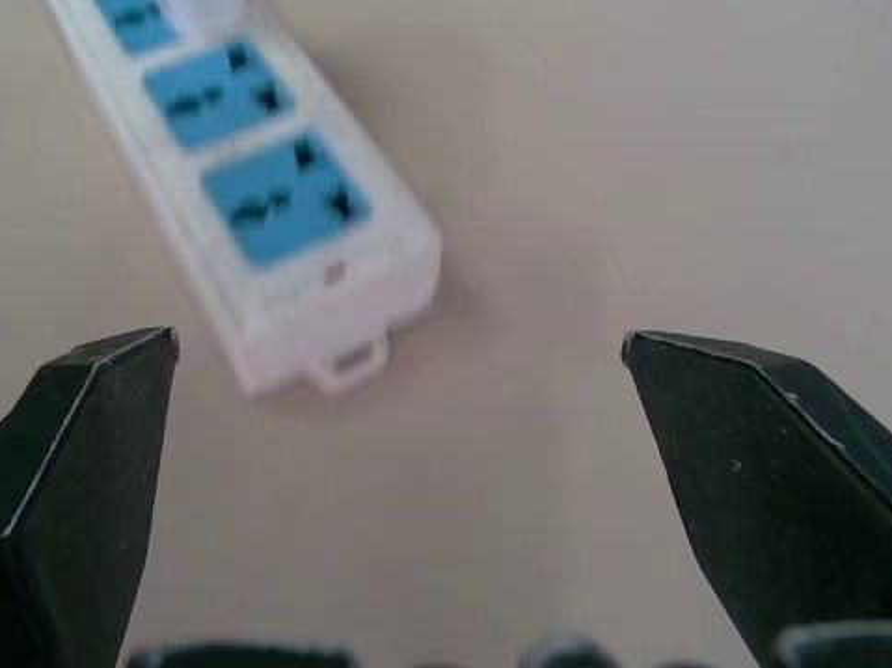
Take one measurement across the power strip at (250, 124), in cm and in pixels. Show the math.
True size ~ 5.8 cm
Opposite edges: (136, 184), (326, 85)
Apparent size = sqrt((326 - 136)**2 + (184 - 85)**2) = 214 px
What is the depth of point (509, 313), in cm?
20.2
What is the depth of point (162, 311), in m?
0.21
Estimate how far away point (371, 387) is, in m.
0.19
